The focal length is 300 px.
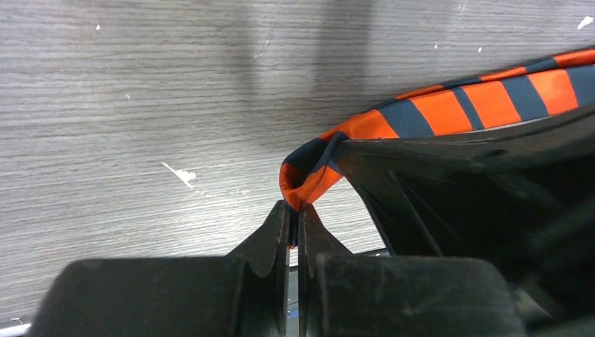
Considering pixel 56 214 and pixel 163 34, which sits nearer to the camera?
pixel 163 34

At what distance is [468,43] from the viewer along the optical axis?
0.184 meters

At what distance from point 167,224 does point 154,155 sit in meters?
0.051

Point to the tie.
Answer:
(449, 109)

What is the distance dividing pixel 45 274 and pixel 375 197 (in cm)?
20.3

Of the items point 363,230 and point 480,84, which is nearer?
point 480,84

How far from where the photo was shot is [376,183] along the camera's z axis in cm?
13.4

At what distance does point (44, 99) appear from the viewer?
0.134m

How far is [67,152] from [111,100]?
0.121ft

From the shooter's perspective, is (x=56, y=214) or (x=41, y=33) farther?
(x=56, y=214)

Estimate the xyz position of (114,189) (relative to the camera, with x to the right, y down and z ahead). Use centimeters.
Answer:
(-10.2, 1.0, 16.8)

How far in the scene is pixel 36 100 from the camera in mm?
134

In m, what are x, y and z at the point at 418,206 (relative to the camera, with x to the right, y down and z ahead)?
(0.046, 0.014, 0.115)

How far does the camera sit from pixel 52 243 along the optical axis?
0.175m

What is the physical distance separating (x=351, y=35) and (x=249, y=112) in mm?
68

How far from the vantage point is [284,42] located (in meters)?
0.152

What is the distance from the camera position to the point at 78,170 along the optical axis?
0.511 feet

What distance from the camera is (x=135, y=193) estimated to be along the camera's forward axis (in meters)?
0.173
